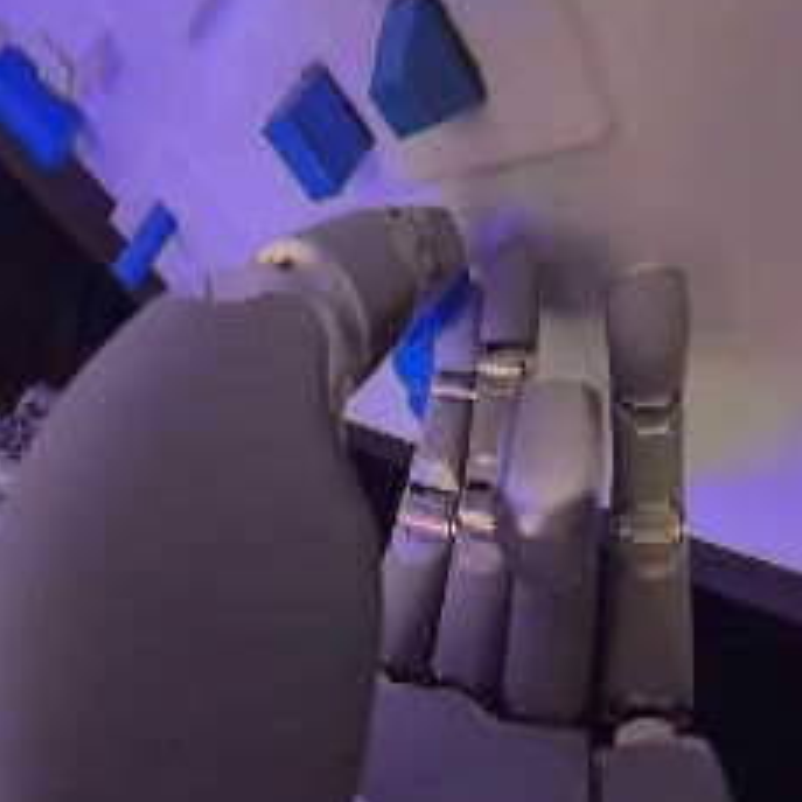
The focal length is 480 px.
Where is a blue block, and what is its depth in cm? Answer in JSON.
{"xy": [425, 71], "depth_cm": 7.6}
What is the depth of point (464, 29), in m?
0.077
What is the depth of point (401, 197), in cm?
12.9
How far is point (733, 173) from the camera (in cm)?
6.7
